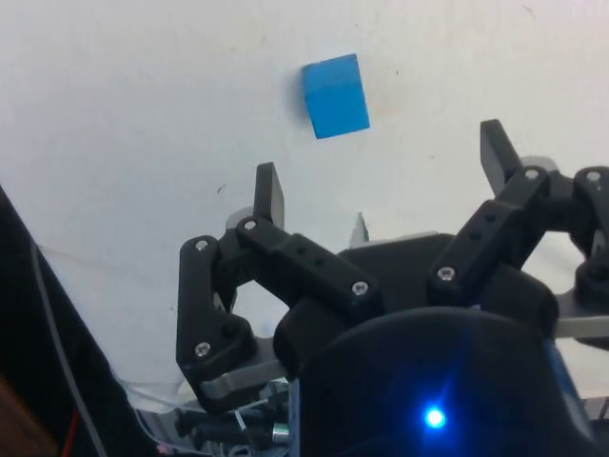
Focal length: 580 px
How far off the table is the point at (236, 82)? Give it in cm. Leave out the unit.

0.0

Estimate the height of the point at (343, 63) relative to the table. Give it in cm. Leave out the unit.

1.6

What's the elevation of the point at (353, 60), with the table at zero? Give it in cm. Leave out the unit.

1.6

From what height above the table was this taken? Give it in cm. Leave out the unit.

49.5

